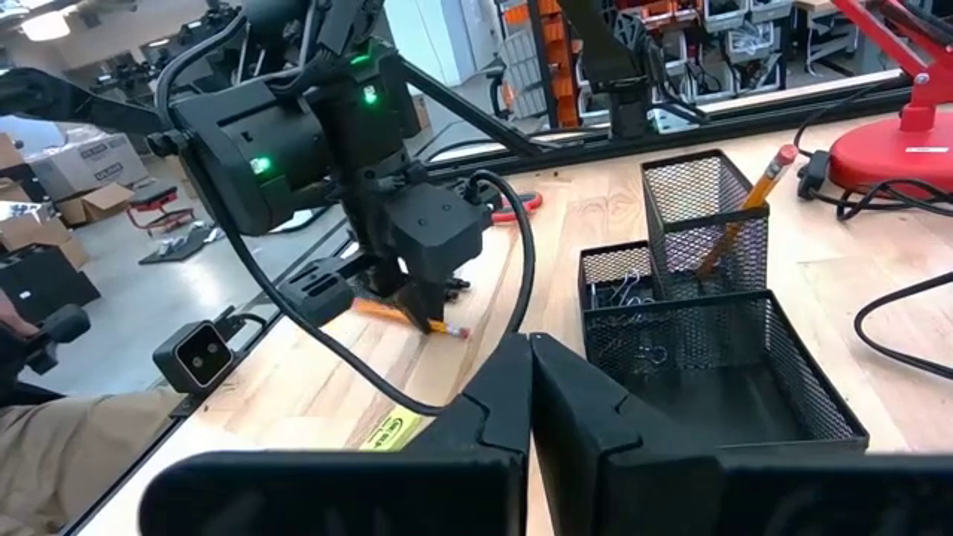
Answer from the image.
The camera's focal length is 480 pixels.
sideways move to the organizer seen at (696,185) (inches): right by 5
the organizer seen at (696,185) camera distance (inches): 13
